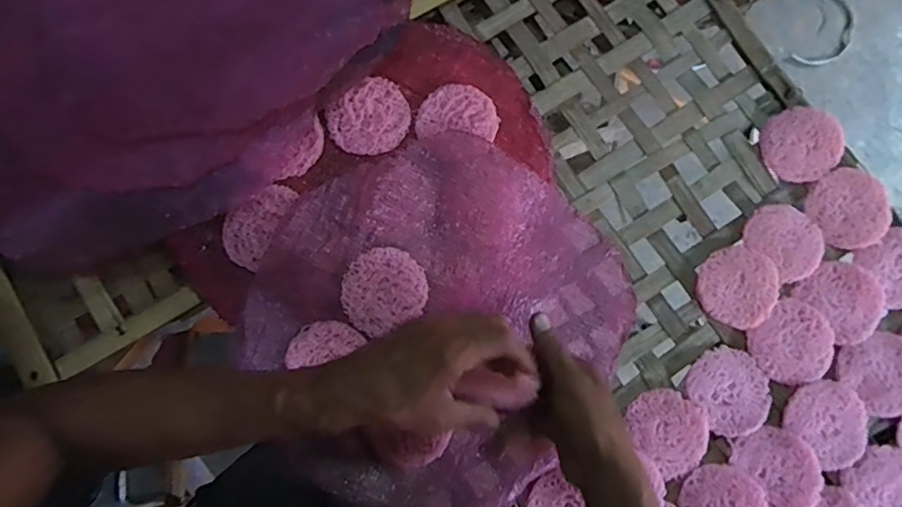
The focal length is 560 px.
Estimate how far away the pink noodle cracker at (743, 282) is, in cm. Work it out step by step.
Edges: (740, 244), (740, 330)
Physical span ≈ 8.3 cm
Apparent span = 330 - 244 = 86 px
Depth = focal length * physical span / apparent span = 560 * 8.3 / 86 = 54.0 cm
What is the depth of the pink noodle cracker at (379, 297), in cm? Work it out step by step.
Edges: (378, 247), (378, 337)
Physical span ≈ 8.1 cm
Apparent span = 337 - 247 = 90 px
Depth = focal length * physical span / apparent span = 560 * 8.1 / 90 = 50.4 cm
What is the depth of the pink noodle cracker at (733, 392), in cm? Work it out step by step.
Edges: (704, 353), (757, 429)
Physical span ≈ 8.8 cm
Apparent span = sqrt((757 - 704)^2 + (429 - 353)^2) = 93 px
Depth = focal length * physical span / apparent span = 560 * 8.8 / 93 = 53.0 cm
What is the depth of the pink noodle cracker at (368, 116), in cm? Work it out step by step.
Edges: (324, 115), (411, 115)
Physical span ≈ 8.4 cm
Apparent span = 411 - 324 = 87 px
Depth = focal length * physical span / apparent span = 560 * 8.4 / 87 = 54.1 cm
